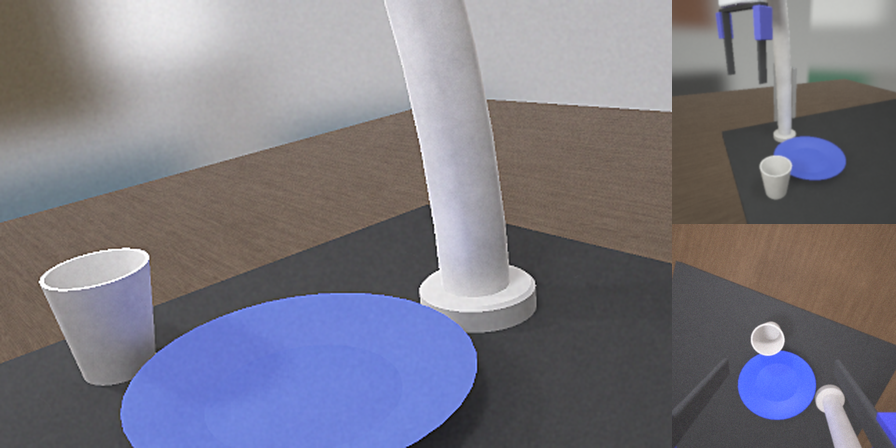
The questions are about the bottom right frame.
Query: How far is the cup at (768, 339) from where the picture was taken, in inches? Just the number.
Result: 18.1
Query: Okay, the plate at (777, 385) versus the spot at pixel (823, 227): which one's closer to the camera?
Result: plate at (777, 385)
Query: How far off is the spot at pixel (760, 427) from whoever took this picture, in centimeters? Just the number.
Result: 55.3
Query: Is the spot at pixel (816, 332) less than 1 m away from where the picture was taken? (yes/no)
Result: yes
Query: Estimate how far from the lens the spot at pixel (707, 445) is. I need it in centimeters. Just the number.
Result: 57.8
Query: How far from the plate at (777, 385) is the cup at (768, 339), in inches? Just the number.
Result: 6.0
